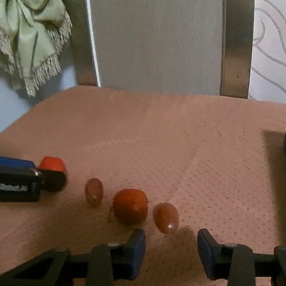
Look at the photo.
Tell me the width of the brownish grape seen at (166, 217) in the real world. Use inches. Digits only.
0.8
